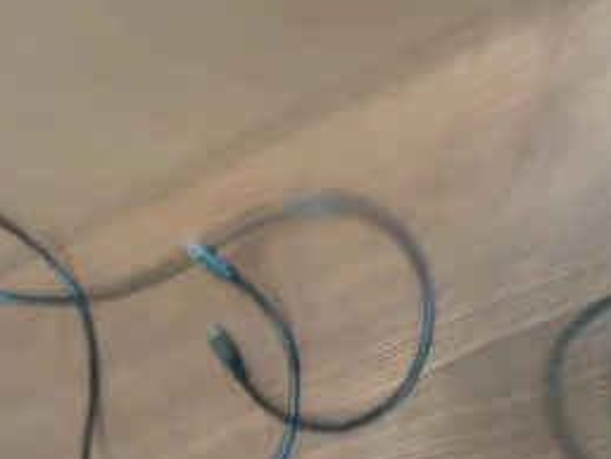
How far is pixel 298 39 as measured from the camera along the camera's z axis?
16.56 inches

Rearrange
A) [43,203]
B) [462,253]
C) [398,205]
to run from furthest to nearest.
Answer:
[43,203]
[398,205]
[462,253]

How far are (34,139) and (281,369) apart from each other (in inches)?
7.62

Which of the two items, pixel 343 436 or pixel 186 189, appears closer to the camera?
pixel 343 436

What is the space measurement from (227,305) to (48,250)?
6.69 inches

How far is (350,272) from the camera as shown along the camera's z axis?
1.533 feet

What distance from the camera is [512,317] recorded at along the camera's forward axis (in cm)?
40.6

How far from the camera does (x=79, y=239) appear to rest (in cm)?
59.6

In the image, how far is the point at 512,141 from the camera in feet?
1.405

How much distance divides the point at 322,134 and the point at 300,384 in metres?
0.157

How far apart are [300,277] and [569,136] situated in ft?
0.600

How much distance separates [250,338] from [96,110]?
160 mm

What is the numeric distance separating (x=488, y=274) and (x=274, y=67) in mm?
164

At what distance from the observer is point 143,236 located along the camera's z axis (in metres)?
0.563

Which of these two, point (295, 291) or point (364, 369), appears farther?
point (295, 291)

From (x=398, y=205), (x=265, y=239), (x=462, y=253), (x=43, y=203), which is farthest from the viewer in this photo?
(x=43, y=203)

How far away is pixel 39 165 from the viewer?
50.3cm

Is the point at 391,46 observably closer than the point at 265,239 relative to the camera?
Yes

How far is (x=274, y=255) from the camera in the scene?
49.9 centimetres

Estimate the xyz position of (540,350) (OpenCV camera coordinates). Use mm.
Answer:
(125, 64, 394)

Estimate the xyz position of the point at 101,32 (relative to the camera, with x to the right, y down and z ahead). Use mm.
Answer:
(-95, -93, 397)

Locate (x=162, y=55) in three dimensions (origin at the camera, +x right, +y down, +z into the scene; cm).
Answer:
(-7.0, -8.8, 42.0)

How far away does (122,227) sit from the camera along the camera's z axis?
0.576m
